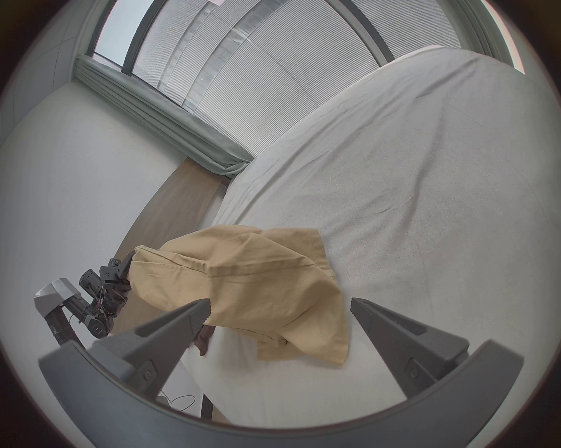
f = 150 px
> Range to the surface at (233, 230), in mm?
roughly 282 millimetres
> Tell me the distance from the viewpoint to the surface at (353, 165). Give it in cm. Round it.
roughly 33 centimetres
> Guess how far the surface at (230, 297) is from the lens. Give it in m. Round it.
roughly 0.16 metres
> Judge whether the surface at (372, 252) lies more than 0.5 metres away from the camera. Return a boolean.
false
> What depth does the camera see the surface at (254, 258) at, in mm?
roughly 168 millimetres
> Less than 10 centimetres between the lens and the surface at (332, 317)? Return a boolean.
false
